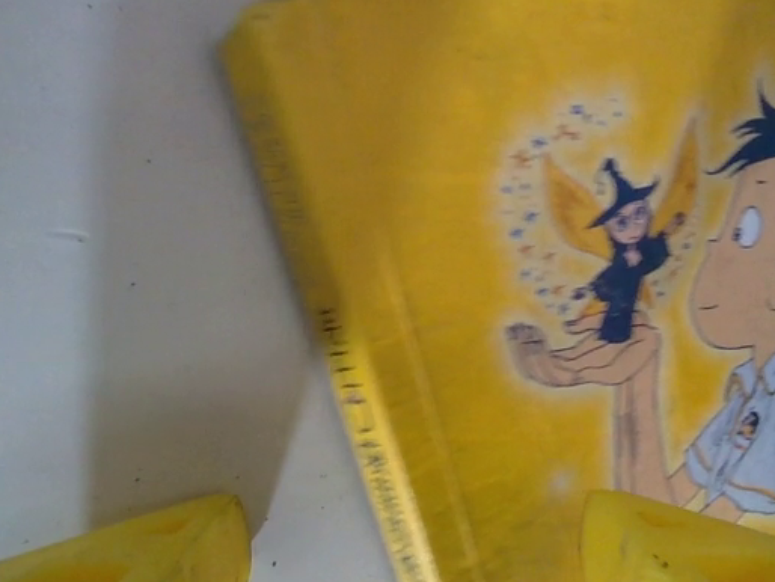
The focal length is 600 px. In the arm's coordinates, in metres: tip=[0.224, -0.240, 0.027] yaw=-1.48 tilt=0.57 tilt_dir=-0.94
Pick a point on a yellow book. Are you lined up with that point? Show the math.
Yellow book: pixel (572, 174)
Going straight down, the gripper lands at: (413, 521)
Gap right in the picture ~ 0.030 m
Gap up in the picture ~ 0.054 m
Picture right, in the arm's axes = (cos(yaw), sin(yaw)) = (cos(-1.48), sin(-1.48)) = (0.091, -0.996)
Picture up, in the arm's axes = (-sin(yaw), cos(yaw)) = (0.996, 0.091)
Move = gap right * picture right + gap up * picture up = 0.030 * (0.091, -0.996) + 0.054 * (0.996, 0.091) = (0.057, -0.025) m
New position = tip + move = (0.224, -0.240) + (0.057, -0.025) = (0.281, -0.265) m
Distance to move = sqrt(0.057**2 + (-0.025)**2) = 0.062 m
Lined up (within 0.02 m)? 0.062 >= 0.02, so no
